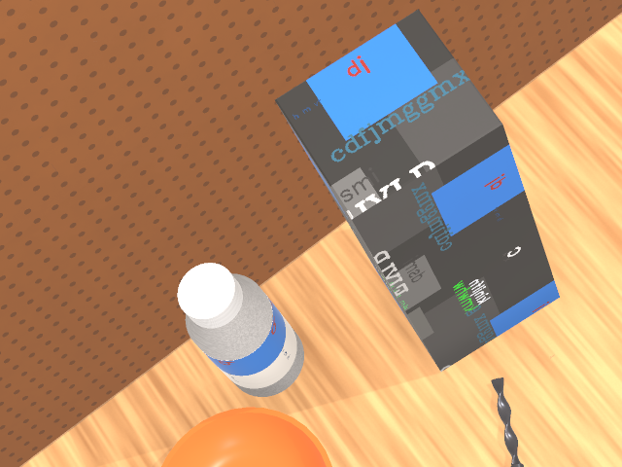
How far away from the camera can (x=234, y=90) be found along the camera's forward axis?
122.6 cm

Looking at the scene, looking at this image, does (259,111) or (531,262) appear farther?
(259,111)

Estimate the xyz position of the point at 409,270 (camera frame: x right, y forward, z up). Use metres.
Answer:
(0.045, 0.710, -0.017)

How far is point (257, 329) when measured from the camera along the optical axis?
2.555ft

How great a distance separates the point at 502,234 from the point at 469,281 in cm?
3.5

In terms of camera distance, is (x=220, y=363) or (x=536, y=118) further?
(x=536, y=118)

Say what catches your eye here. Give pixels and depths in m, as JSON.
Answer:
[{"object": "box", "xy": [426, 187], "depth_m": 0.655}]

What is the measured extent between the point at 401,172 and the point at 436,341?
163 millimetres

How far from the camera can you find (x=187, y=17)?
112.7cm

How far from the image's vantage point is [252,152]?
4.278ft

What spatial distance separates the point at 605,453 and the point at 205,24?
0.51m

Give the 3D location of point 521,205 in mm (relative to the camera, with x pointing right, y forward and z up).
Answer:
(97, 713, 13)

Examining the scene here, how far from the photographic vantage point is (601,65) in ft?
2.86

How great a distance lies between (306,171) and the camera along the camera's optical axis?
137.6cm

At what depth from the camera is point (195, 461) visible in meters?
0.83

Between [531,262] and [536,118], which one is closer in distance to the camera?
[531,262]

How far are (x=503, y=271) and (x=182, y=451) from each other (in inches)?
7.91

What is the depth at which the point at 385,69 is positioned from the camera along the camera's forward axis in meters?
0.67
